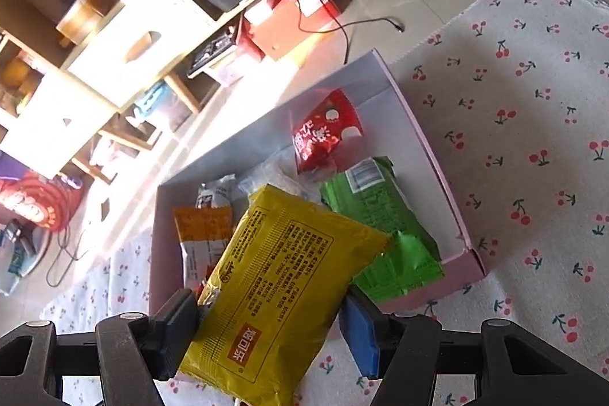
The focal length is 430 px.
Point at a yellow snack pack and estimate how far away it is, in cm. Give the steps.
Pixel: (274, 290)
Edge pixels: (216, 266), (330, 327)
Apparent span = sqrt((330 - 216)^2 + (327 - 266)^2) = 129 px
Physical span ≈ 4.1 cm
Distance = focal length * physical span / apparent span = 430 * 4.1 / 129 = 13.7 cm
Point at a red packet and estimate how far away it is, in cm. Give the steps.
Pixel: (331, 119)
Edge pixels: (295, 153), (353, 108)
Apparent span = sqrt((353 - 295)^2 + (153 - 108)^2) = 73 px
Physical span ≈ 6.0 cm
Distance = focal length * physical span / apparent span = 430 * 6.0 / 73 = 35.3 cm
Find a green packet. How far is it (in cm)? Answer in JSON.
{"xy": [367, 194], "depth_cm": 25.0}
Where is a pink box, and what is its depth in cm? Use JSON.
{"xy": [392, 130], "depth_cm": 32.9}
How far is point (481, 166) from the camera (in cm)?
26.5
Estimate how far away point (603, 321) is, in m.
0.17
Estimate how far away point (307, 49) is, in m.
1.05
